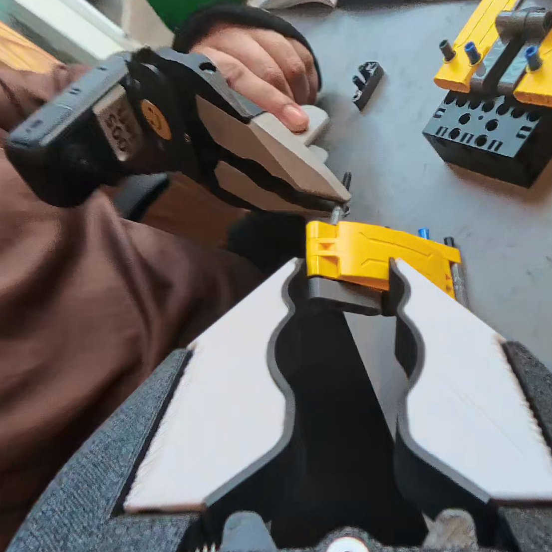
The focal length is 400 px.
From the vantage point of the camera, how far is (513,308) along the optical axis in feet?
0.51

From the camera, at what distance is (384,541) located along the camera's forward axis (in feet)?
0.59

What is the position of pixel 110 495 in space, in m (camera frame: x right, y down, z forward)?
(-0.025, 0.035, 0.067)

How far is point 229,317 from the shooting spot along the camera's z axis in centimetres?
10.8

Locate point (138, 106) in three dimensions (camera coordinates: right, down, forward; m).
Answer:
(-0.084, -0.108, 0.291)

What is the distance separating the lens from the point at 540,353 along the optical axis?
0.14 m

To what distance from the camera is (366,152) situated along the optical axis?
26.4 cm

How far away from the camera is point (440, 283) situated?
15.4 centimetres

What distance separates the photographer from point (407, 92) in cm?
25.6

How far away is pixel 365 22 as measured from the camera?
0.32 meters

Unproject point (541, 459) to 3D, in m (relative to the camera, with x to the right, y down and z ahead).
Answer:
(0.046, 0.032, 0.059)

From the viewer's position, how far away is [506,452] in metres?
0.06
